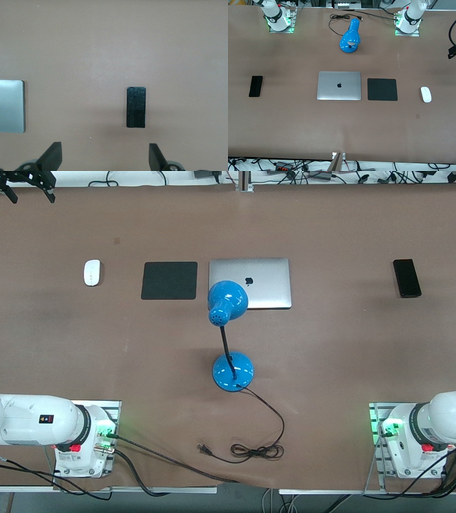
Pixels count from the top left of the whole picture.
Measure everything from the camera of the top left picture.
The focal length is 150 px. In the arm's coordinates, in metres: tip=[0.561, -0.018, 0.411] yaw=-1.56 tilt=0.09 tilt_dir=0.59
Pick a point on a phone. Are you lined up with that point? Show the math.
Phone: pixel (136, 107)
Going straight down, the gripper lands at: (118, 103)
Error right in the image ~ 0.070 m
Error up in the image ~ -0.014 m
Image right, in the arm's axes = (cos(yaw), sin(yaw)) = (cos(-1.56), sin(-1.56)) = (0.011, -1.000)
Image up, in the arm's axes = (-sin(yaw), cos(yaw)) = (1.000, 0.011)
Move = error right * image right + error up * image up = 0.070 * (0.011, -1.000) + (-0.014) * (1.000, 0.011) = (-0.013, -0.070) m
New position = tip + move = (0.561, -0.018) + (-0.013, -0.070) = (0.548, -0.088) m
Length of the move = sqrt((-0.013)**2 + (-0.070)**2) = 0.071 m
Lined up (within 0.02 m)? 0.071 >= 0.02, so no
